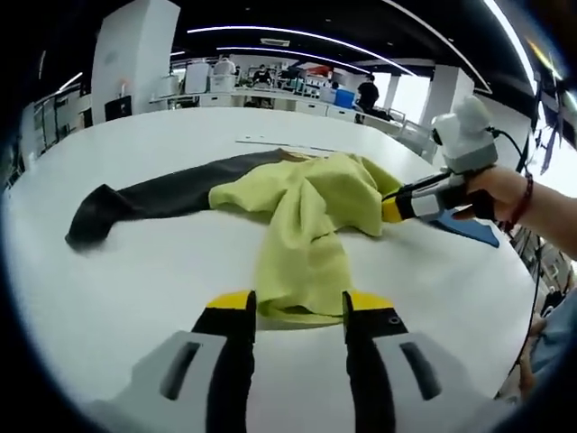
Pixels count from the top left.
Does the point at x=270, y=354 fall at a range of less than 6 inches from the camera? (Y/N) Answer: Y
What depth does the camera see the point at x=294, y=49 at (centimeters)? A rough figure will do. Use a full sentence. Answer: From where the picture was taken, the point at x=294, y=49 is about 440 centimeters away.
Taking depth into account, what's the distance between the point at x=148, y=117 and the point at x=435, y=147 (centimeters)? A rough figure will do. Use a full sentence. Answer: The real-world distance between the point at x=148, y=117 and the point at x=435, y=147 is approximately 402 centimeters.
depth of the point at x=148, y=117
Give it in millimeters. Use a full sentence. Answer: The point at x=148, y=117 has a depth from the camera of 650 millimeters.
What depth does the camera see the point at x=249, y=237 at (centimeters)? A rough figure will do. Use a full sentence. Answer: The camera sees the point at x=249, y=237 at a depth of 18 centimeters.
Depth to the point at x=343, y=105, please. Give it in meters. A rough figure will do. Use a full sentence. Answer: The depth of the point at x=343, y=105 is 2.18 meters.
